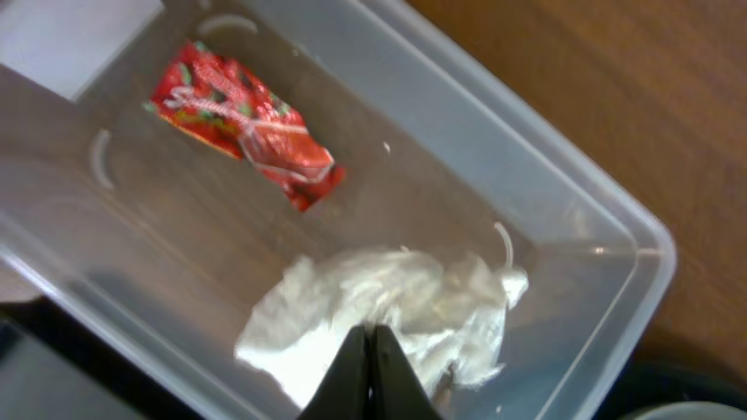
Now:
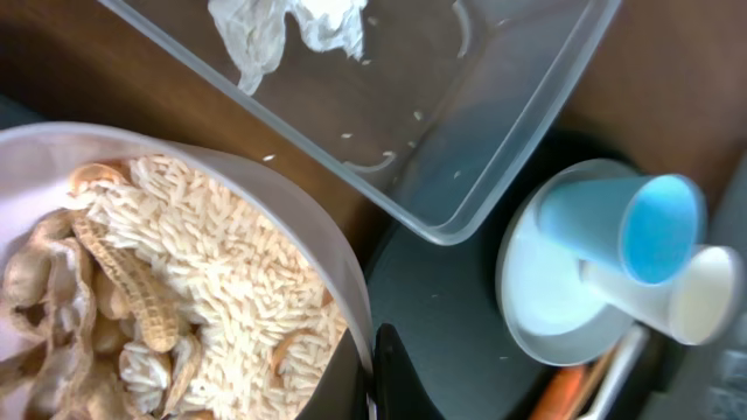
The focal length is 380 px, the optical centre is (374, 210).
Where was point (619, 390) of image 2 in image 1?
out of view
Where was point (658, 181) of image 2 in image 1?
out of view
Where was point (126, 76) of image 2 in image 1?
[180, 310]
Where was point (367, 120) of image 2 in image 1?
hidden
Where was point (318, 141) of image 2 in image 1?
hidden
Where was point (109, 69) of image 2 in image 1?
[167, 304]
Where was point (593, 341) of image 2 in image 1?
out of view
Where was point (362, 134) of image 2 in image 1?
hidden
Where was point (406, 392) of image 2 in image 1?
on the gripper
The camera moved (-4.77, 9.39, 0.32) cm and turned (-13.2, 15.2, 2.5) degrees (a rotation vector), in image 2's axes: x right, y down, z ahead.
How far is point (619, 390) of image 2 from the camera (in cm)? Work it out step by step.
Same point in image 1: out of view, so can't triangulate
Depth ≈ 39.4 cm
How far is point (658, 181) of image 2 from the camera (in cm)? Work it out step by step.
Same point in image 1: out of view, so can't triangulate
Depth ≈ 25.0 cm
